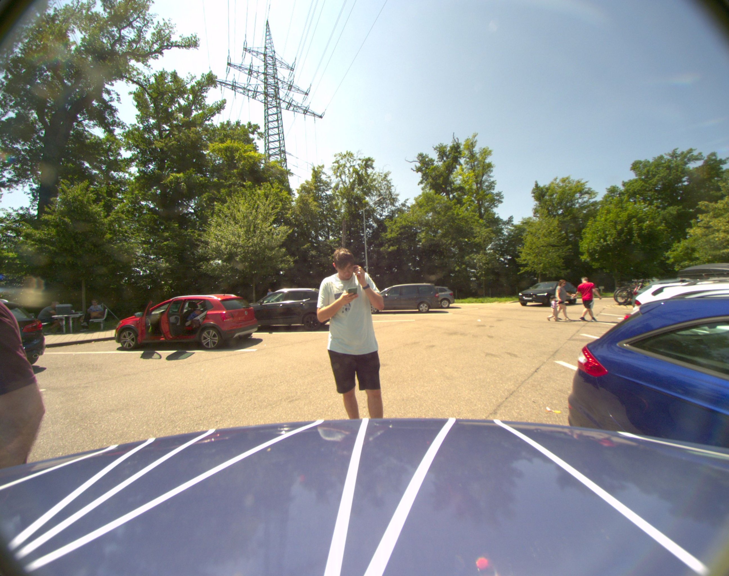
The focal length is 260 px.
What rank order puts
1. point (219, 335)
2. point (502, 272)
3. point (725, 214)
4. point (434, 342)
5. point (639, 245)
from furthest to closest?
point (502, 272) → point (639, 245) → point (725, 214) → point (434, 342) → point (219, 335)

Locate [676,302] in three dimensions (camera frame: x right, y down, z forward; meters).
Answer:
(4.08, 0.15, 3.36)

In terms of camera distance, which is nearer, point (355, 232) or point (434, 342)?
point (434, 342)

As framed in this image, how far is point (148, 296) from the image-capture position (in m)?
19.2

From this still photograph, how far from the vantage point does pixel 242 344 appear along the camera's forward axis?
8.10 meters

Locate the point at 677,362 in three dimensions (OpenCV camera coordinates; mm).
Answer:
(1650, 378, 1357)

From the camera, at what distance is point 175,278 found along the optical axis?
19.3 m

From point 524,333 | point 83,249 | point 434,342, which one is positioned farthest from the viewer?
point 83,249

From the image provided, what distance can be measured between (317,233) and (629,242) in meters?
29.1

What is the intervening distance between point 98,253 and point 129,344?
806 cm

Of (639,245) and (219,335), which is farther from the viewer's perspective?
(639,245)

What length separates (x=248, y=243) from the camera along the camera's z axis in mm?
15058

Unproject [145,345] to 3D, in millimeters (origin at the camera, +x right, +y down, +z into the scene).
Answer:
(-6080, 1503, 7064)

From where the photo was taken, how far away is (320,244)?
81.2 feet

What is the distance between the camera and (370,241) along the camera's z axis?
27585mm

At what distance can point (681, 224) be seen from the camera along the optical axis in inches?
1773

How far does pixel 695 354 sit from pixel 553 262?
3039 centimetres

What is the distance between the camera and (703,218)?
48.0 feet

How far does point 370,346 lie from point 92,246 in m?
16.2

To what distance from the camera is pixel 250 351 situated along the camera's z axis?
23.6ft

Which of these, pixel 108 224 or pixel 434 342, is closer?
pixel 434 342

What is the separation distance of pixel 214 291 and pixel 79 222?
911 cm

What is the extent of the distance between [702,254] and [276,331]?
2416 cm
